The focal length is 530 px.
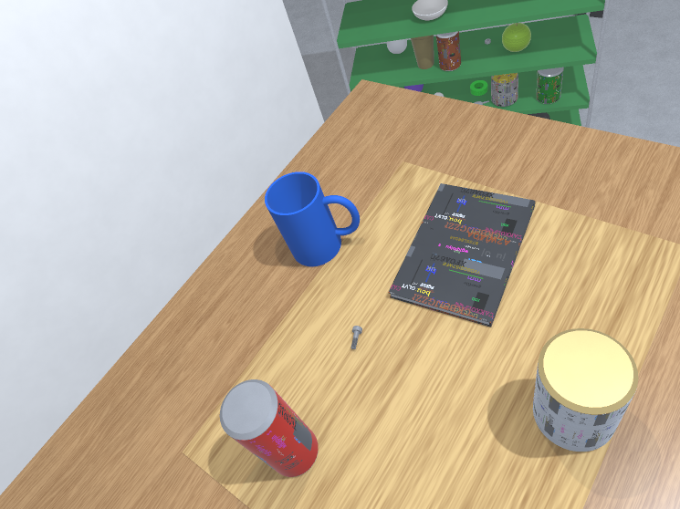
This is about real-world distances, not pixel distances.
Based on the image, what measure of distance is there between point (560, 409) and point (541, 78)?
1422 millimetres

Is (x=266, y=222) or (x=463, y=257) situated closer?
(x=463, y=257)

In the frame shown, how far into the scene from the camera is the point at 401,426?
21.41 inches

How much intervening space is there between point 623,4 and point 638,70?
1.422ft

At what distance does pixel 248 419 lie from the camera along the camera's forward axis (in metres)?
0.444

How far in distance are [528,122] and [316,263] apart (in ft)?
1.198

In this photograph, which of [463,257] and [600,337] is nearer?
[600,337]

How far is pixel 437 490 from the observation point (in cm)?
50.0

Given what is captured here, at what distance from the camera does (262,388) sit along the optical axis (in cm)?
45.8

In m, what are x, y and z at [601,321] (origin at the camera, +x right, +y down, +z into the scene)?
(0.275, 0.071, 0.556)

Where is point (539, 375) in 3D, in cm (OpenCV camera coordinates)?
(16.4, 9.9, 43.3)

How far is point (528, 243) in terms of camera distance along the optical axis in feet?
2.078

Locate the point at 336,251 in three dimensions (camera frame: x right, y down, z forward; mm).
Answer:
(-5, -4, 691)

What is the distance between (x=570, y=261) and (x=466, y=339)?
0.503 feet

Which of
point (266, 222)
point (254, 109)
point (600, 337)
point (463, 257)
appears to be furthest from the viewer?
point (254, 109)

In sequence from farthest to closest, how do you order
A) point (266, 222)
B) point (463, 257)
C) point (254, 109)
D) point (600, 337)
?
point (254, 109) → point (266, 222) → point (463, 257) → point (600, 337)

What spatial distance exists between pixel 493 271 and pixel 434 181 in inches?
6.83

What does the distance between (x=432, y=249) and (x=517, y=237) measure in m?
0.102

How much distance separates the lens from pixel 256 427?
438 millimetres

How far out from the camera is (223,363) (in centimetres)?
64.2

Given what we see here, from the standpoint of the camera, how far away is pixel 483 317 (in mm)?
579

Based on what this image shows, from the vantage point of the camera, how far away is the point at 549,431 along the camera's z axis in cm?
48.1
